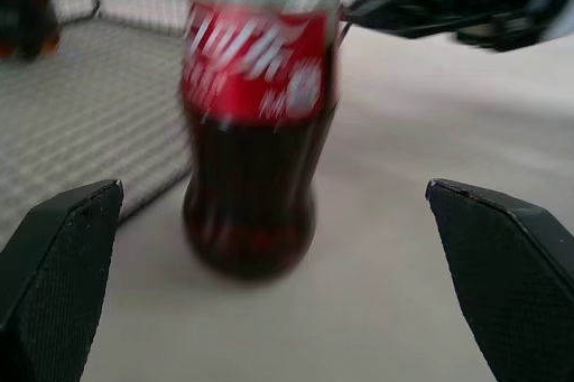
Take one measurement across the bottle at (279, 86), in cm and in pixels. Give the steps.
Physical size: about 5.4 cm
Edge pixels: (181, 83), (335, 88)
Size in pixels = sqrt((335 - 181)^2 + (88 - 83)^2) = 154 px
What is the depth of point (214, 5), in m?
0.135
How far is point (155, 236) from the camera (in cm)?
20.1
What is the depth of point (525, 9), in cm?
20.8
